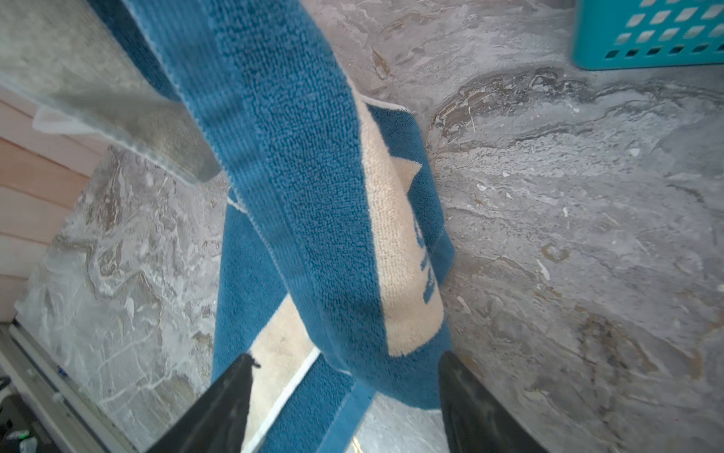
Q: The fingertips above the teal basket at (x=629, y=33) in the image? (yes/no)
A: No.
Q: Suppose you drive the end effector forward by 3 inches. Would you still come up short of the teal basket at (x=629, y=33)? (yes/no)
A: yes
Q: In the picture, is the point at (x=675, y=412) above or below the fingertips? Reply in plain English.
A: The point at (x=675, y=412) appears below the fingertips in the picture.
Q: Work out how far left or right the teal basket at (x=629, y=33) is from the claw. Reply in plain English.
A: About 7.4 inches right.
